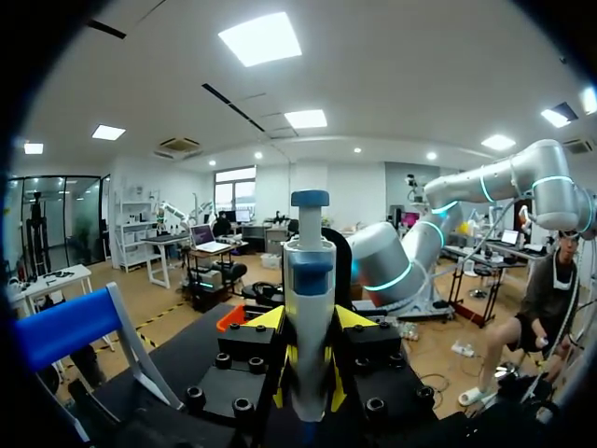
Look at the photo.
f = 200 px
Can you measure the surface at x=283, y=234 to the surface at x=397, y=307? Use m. 3.785m
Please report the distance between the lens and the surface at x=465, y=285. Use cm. 253.3cm
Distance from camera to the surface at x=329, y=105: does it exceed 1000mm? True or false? True
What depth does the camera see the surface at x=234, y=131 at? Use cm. 306.1cm
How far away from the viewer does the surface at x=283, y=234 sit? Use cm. 402.6cm
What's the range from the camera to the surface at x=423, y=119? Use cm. 231.3cm
